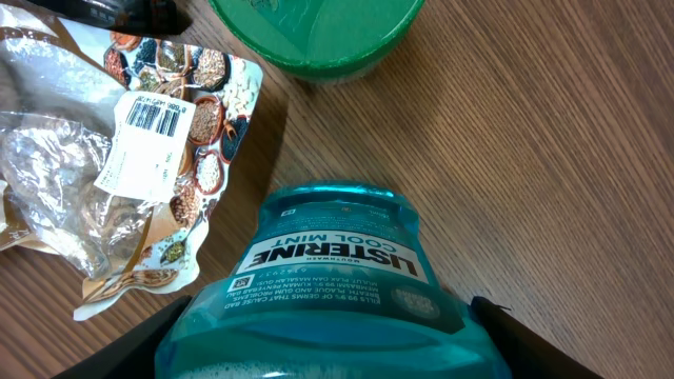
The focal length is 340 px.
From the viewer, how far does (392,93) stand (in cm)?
17.7

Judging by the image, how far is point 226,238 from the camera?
0.200m

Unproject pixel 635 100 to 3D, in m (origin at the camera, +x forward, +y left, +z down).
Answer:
(0.175, -0.156, -0.046)

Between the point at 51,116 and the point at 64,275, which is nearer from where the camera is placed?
the point at 51,116

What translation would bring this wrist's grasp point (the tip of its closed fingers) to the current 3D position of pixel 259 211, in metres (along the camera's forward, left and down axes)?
(0.091, 0.040, -0.023)

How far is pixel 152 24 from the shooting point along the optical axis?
0.529 ft

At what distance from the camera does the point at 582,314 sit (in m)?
0.206

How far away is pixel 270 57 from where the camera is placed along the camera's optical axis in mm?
97

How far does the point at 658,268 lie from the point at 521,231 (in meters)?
0.086

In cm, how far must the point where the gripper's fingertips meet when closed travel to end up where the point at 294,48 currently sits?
7.5

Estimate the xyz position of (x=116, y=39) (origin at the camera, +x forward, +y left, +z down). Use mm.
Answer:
(159, 102, -70)

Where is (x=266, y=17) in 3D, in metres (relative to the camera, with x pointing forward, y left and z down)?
(0.094, 0.018, -0.048)

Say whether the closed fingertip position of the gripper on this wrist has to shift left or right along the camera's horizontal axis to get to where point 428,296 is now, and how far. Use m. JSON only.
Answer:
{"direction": "right", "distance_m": 0.022}

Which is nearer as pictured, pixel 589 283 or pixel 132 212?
pixel 132 212

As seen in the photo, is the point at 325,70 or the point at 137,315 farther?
the point at 137,315

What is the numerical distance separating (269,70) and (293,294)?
13.7 centimetres

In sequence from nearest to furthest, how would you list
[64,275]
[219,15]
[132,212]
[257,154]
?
[219,15], [132,212], [257,154], [64,275]

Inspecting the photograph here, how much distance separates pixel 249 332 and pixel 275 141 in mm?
133

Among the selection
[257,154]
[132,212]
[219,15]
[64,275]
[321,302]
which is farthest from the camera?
[64,275]

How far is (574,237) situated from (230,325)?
0.670 ft

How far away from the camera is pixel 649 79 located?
172 mm

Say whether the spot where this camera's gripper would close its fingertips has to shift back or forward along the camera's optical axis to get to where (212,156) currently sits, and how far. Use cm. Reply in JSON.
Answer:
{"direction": "forward", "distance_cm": 6.5}

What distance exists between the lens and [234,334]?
6.4 centimetres

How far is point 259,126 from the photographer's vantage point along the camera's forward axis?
18.4 cm

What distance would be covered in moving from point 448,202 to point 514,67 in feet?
0.253

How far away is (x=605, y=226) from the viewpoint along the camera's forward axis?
7.57 inches

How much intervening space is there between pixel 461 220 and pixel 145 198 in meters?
0.165
